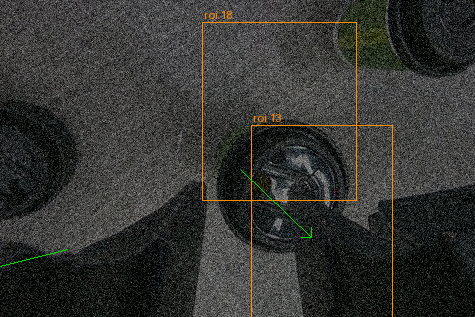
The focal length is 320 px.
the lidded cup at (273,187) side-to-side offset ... 16 millimeters right.
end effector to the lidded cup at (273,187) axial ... 24 millimeters.
